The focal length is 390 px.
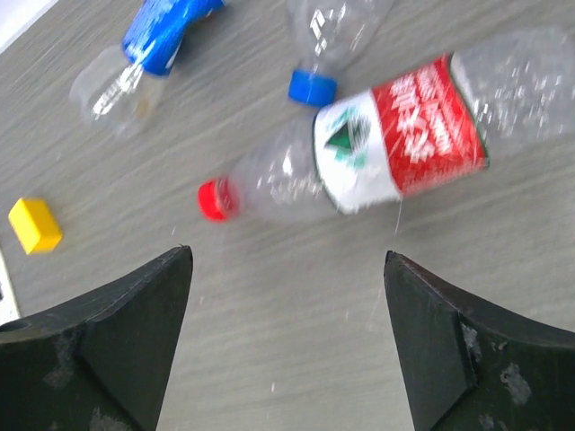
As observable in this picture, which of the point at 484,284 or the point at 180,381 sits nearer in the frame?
the point at 484,284

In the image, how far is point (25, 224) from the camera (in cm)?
38.9

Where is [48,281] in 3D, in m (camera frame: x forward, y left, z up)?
(0.415, 0.256, -0.070)

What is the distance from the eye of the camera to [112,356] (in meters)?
0.088

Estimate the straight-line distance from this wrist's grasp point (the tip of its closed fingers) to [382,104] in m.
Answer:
0.104

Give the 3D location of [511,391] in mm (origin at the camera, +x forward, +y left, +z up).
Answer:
(62, -36, -29)

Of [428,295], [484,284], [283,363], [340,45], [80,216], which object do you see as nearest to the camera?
[428,295]

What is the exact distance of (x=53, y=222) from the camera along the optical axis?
404 millimetres

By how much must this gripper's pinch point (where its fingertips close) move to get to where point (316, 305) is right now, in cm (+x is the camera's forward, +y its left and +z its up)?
(13.4, -2.2, -4.8)

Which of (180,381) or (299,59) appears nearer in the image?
(299,59)

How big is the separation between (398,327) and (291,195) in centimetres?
12.4

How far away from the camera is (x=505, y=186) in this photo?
229 millimetres

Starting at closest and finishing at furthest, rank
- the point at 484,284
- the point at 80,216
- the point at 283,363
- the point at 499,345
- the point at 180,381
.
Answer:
the point at 499,345 < the point at 484,284 < the point at 283,363 < the point at 180,381 < the point at 80,216

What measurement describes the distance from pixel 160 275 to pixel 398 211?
0.586 feet

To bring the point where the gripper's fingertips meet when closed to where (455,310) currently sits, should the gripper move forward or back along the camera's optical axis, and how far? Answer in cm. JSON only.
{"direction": "back", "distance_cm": 6.3}

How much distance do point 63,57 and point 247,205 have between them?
28.7 cm

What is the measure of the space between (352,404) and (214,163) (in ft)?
0.691

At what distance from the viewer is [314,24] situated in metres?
0.261

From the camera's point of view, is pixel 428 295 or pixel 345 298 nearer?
pixel 428 295

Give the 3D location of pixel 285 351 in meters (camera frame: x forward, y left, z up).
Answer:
(0.295, 0.002, -0.103)

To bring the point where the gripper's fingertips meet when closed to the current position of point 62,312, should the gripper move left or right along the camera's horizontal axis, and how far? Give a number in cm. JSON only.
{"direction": "left", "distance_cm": 4.9}

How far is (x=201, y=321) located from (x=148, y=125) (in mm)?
180

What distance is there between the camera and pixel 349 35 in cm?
26.1

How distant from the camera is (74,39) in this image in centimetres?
38.7

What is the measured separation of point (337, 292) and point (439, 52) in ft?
0.565

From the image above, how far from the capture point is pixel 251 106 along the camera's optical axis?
30.2 cm

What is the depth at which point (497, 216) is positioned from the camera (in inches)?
9.09
